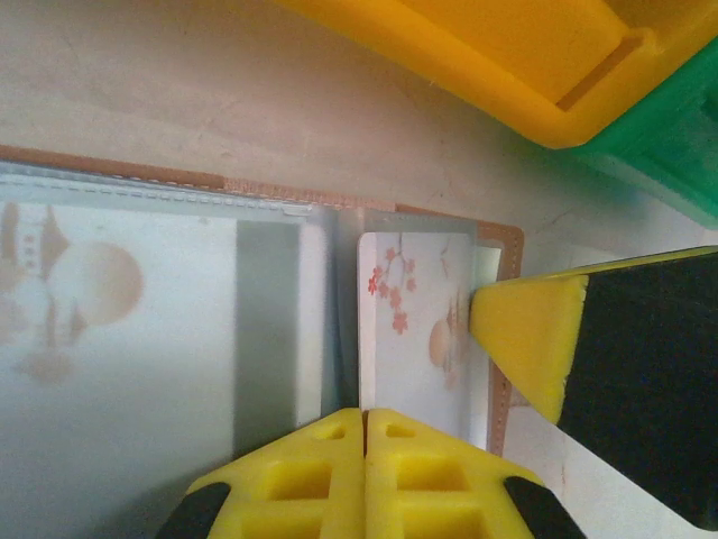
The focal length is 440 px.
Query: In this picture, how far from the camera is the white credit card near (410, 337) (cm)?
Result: 10.9cm
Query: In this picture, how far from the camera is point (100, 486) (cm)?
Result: 6.8cm
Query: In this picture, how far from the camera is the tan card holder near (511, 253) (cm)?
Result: 14.5cm
